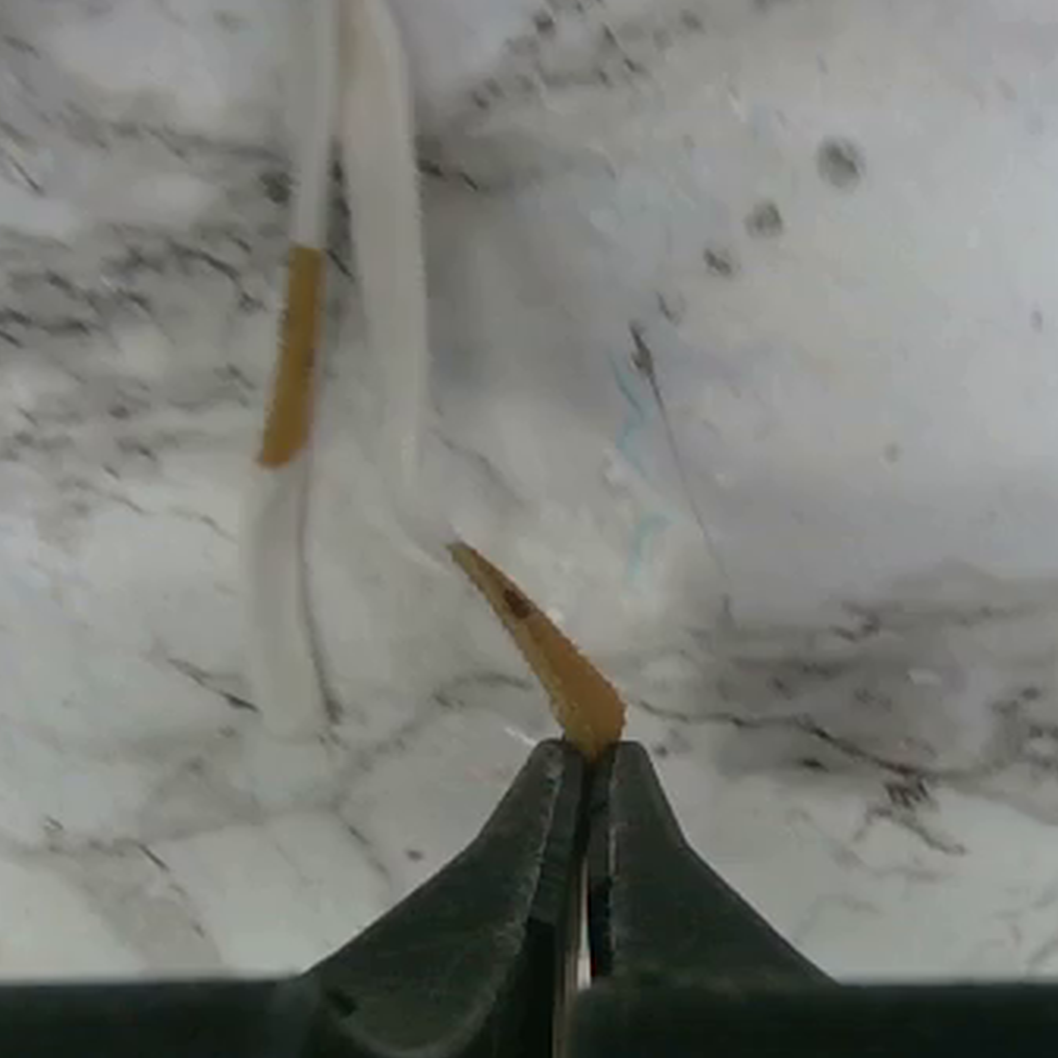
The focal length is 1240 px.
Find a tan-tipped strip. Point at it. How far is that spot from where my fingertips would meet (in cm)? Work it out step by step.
Where the fingertips would meet: pixel (601, 770), depth ~ 14.9 cm
Tan-tipped strip: pixel (287, 412), depth ~ 18.3 cm
Forward = object depth - fingertip depth = 18.3 - 14.9 = 3.4 cm
Right of the fingertips ~ -4.8 cm
Down from the fingertips ~ -4.9 cm
Distance = sqrt(forward**2 + right**2 + down**2) = sqrt(3.4**2 + (-4.8)**2 + (-4.9)**2) = 7.7 cm
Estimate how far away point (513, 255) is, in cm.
16.7
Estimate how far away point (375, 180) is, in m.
0.168
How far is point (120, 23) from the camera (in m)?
0.170
